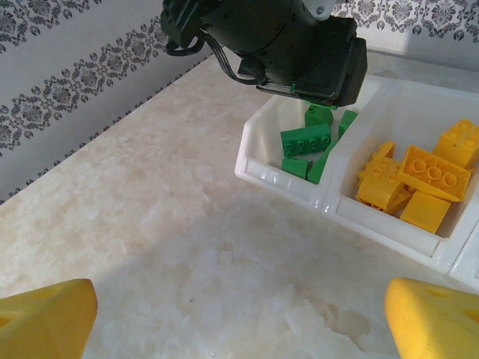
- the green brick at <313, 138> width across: 34mm
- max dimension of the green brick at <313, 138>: 61mm
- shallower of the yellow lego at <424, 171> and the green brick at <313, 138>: The yellow lego
